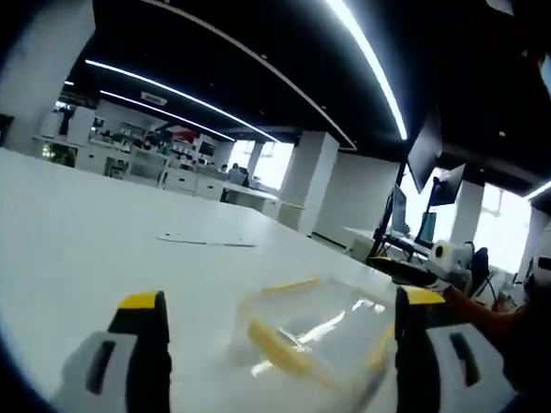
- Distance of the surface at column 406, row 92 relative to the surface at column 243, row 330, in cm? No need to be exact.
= 312
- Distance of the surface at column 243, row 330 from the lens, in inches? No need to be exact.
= 9
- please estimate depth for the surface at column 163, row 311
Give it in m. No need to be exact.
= 0.08
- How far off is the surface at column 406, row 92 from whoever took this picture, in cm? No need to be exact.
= 198
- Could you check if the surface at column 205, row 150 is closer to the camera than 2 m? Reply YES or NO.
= NO.
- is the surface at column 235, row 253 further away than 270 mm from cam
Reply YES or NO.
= YES.
